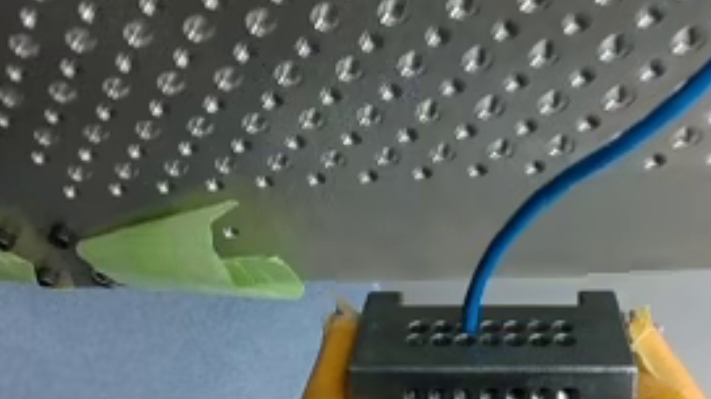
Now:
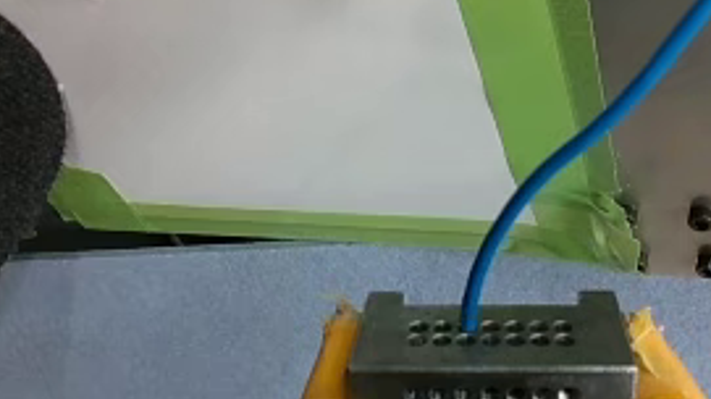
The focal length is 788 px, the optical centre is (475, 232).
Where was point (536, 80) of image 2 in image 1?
out of view
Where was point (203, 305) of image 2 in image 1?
out of view
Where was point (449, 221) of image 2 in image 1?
out of view
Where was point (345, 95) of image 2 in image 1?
out of view
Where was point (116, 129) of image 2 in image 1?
out of view
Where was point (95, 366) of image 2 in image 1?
out of view
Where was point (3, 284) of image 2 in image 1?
out of view
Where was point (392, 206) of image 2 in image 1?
out of view
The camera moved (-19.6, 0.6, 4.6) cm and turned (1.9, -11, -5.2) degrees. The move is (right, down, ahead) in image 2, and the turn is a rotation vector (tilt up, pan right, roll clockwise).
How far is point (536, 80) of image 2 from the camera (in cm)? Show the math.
Same point in image 1: out of view, so can't triangulate
Depth ~ 28.4 cm
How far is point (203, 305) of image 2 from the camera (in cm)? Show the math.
Same point in image 1: out of view, so can't triangulate
Depth ~ 47.0 cm
